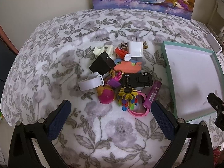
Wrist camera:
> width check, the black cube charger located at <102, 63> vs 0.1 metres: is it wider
No
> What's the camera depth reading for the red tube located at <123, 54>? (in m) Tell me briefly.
About 0.229 metres from the camera.
